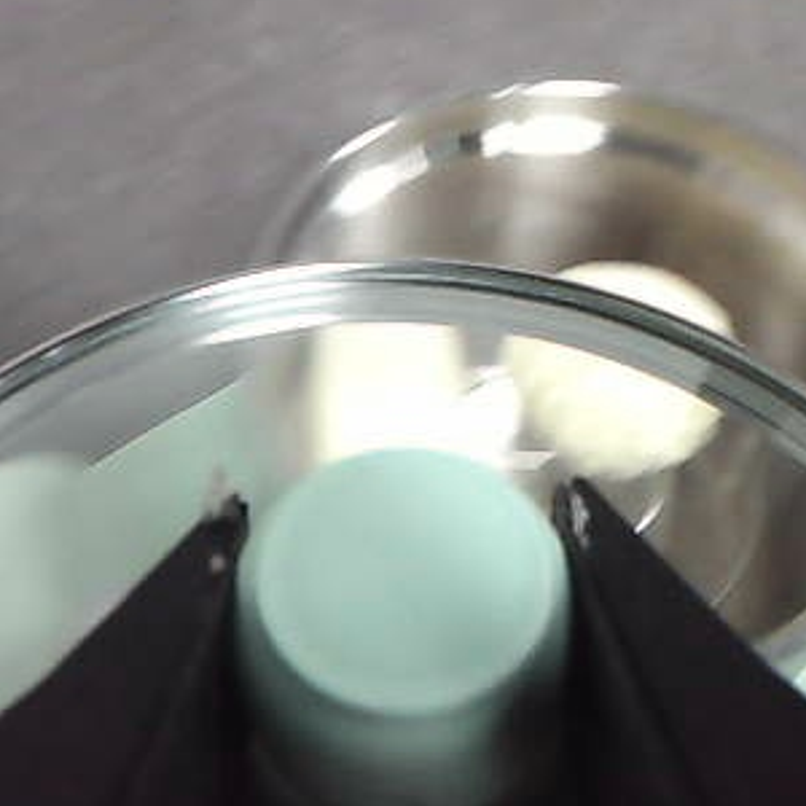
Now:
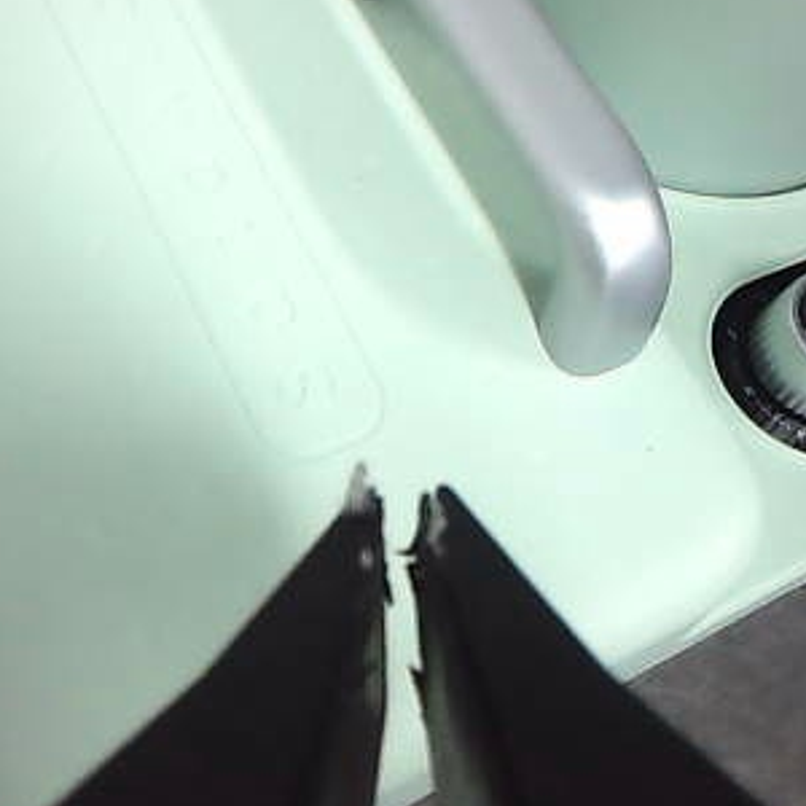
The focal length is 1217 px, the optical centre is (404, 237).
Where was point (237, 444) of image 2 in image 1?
out of view
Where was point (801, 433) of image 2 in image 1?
out of view
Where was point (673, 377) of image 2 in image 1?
out of view
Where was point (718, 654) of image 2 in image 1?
out of view
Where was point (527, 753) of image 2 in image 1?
on the gripper
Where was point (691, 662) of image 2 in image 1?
out of view
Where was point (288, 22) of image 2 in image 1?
out of view
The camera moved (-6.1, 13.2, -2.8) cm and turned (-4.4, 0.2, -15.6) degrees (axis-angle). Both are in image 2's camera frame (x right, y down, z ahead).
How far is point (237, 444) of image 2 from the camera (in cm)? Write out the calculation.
Match in image 1: out of view, so can't triangulate
Estimated depth ~ 23.0 cm
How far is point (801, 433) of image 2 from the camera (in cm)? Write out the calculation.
Match in image 1: out of view, so can't triangulate
Estimated depth ~ 29.3 cm
